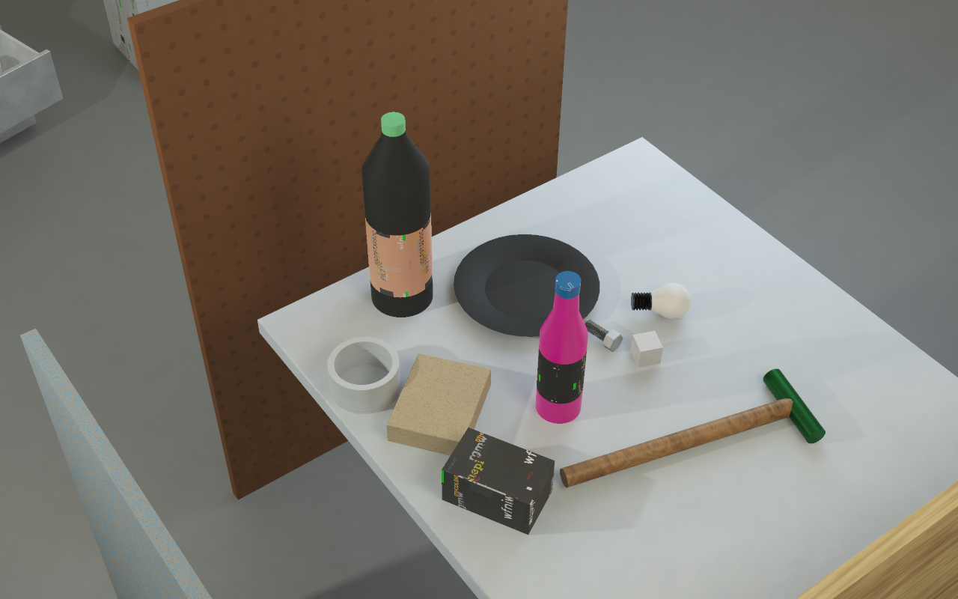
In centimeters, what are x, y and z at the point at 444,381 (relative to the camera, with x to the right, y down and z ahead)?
(-4.4, 10.7, 162.6)

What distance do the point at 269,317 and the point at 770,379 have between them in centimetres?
69.0

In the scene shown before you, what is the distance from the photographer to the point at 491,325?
5.655ft

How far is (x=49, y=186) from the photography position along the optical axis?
2.978 metres

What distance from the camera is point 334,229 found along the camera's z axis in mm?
2065

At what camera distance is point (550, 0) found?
2051 millimetres

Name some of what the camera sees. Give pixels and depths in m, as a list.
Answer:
- bottle (562,354): 1.526 m

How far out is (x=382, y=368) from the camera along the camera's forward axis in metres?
1.684

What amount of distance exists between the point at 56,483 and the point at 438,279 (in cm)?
100.3

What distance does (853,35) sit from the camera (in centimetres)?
345.5

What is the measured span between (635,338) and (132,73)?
2077mm

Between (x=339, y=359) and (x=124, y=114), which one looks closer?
(x=339, y=359)

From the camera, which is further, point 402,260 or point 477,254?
point 477,254

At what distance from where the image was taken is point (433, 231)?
222.3cm

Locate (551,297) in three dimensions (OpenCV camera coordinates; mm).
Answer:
(104, -3, 1777)

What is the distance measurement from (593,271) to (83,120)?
183.9 cm

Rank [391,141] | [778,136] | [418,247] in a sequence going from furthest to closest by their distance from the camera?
[778,136] > [418,247] > [391,141]

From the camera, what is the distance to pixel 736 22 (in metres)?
3.496
